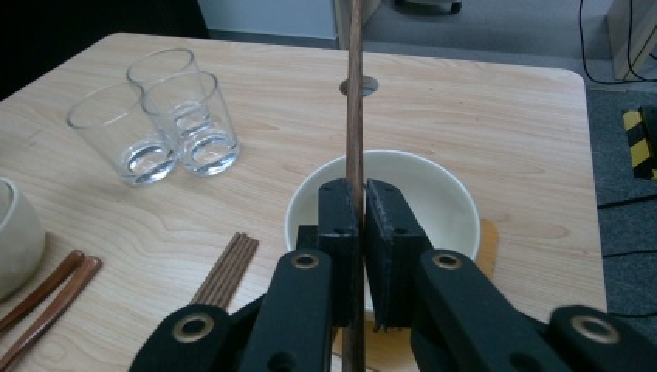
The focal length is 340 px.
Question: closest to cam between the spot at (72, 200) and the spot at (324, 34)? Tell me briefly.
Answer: Going with the spot at (72, 200).

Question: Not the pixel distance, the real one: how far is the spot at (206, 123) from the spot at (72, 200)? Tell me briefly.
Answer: 0.19 m or so.

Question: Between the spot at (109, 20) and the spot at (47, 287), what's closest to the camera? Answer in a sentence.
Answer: The spot at (47, 287) sits closer.

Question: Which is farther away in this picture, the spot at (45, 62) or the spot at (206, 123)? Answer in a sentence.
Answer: It would be the spot at (45, 62).

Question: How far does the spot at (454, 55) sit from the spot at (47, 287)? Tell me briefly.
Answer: Approximately 1.63 m.

